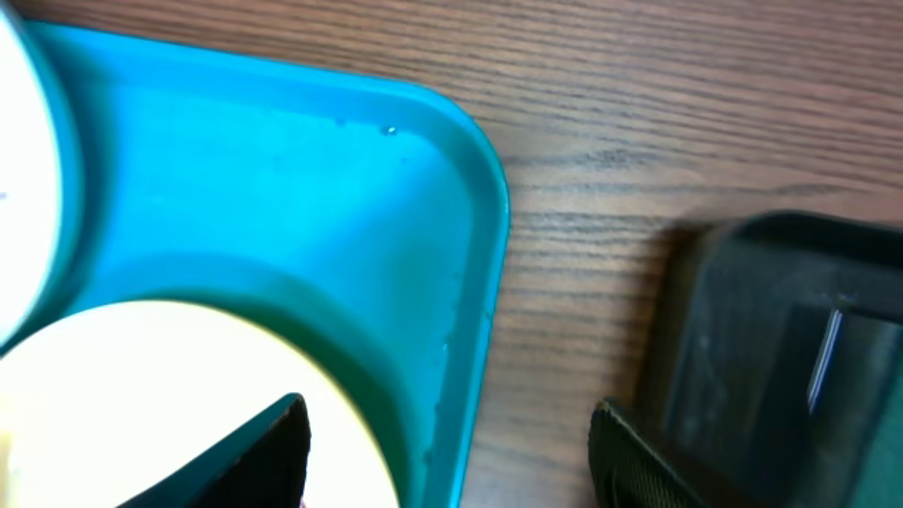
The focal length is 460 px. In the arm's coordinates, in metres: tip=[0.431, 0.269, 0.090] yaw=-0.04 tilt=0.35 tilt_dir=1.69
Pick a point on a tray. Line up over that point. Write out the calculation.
Tray: at (297, 191)
Going straight down, the gripper lands at: (460, 325)
Gap right in the picture: about -0.066 m
Gap up in the picture: about 0.050 m
Picture right, in the arm's axes = (cos(yaw), sin(yaw)) = (cos(-0.04), sin(-0.04)) = (0.999, -0.040)
Picture up, in the arm's axes = (-sin(yaw), cos(yaw)) = (0.040, 0.999)
Move = gap right * picture right + gap up * picture up = -0.066 * (0.999, -0.040) + 0.050 * (0.040, 0.999) = (-0.064, 0.053) m
Goal = tip + move = (0.431, 0.269) + (-0.064, 0.053) = (0.367, 0.322) m
Length of the move = sqrt((-0.064)^2 + 0.053^2) = 0.083 m
Lined up to begin with (within 0.02 m)? 0.083 >= 0.02, so no
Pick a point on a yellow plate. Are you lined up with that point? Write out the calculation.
Yellow plate: at (143, 376)
Going straight down, the gripper lands at: (460, 325)
Gap right in the picture: about -0.131 m
Gap up in the picture: about -0.026 m
Picture right, in the arm's axes = (cos(yaw), sin(yaw)) = (cos(-0.04), sin(-0.04)) = (0.999, -0.040)
Picture up, in the arm's axes = (-sin(yaw), cos(yaw)) = (0.040, 0.999)
Move = gap right * picture right + gap up * picture up = -0.131 * (0.999, -0.040) + (-0.026) * (0.040, 0.999) = (-0.132, -0.021) m
Goal = tip + move = (0.431, 0.269) + (-0.132, -0.021) = (0.299, 0.248) m
Length of the move = sqrt((-0.132)^2 + (-0.021)^2) = 0.134 m
Lined up (within 0.02 m)? 0.134 >= 0.02, so no
